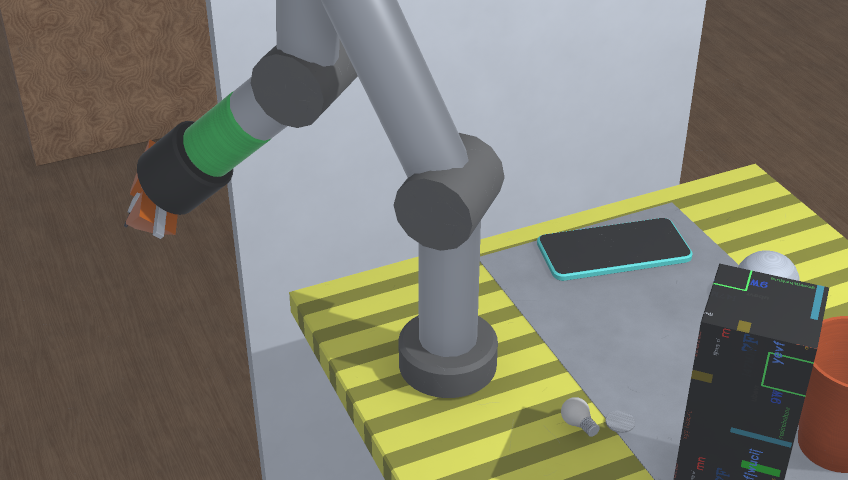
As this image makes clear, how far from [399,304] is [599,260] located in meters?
0.203

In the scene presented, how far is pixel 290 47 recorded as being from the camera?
0.967m

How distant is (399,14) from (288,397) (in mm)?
668

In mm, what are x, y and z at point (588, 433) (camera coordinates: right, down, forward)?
(135, 159, 1014)

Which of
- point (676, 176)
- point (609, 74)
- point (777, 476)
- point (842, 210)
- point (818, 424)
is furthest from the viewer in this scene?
point (842, 210)

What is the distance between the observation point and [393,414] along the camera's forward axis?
1.049 m

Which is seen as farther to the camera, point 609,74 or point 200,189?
point 609,74

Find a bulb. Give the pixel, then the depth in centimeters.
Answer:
[579,415], 102.2 centimeters

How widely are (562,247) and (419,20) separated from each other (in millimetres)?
270

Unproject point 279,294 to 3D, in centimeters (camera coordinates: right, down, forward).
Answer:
(-16.0, 6.0, 136.6)

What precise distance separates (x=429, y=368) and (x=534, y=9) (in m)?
0.444

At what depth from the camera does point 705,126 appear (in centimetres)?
275.1

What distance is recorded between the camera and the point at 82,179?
258.8 cm

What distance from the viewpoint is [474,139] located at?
3.229 feet

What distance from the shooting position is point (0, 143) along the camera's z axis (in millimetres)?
2701

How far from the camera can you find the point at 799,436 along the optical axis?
3.321ft

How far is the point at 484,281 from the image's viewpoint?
119.4cm

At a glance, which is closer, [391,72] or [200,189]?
[391,72]
